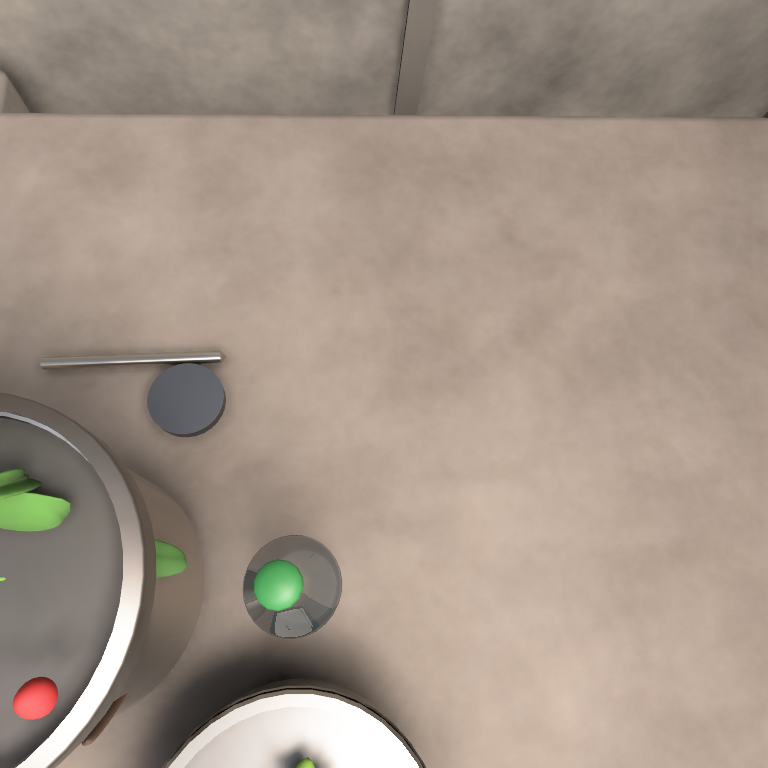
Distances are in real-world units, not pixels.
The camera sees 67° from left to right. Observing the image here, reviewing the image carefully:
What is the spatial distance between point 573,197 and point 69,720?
644mm

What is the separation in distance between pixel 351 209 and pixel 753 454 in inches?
18.83

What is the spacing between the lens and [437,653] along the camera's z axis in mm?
490

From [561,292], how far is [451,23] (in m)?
0.767

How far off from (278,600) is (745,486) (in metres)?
0.500

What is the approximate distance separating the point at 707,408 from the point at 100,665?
1.854 ft

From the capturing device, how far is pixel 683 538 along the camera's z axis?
1.773 ft

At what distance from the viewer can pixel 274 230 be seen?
2.002 feet

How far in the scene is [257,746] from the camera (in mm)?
389

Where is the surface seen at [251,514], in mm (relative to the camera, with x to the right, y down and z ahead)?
(-117, 115, 514)

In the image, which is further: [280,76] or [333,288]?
[280,76]

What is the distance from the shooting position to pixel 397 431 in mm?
550

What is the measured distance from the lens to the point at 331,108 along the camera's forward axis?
128.0 centimetres

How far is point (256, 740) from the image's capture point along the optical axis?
1.281ft

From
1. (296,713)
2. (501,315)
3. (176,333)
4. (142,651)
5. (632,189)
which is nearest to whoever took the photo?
(142,651)

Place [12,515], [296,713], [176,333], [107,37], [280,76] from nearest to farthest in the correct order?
[12,515], [296,713], [176,333], [107,37], [280,76]

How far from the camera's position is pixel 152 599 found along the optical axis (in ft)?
1.036

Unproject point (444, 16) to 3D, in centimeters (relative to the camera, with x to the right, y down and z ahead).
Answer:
(11.3, -68.9, 109.1)

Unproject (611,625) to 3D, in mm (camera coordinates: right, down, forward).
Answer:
(199, 211, 509)

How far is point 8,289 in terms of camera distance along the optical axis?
0.563 m

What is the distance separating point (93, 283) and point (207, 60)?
2.570 feet

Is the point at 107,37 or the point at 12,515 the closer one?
the point at 12,515

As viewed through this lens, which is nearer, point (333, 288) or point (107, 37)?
point (333, 288)
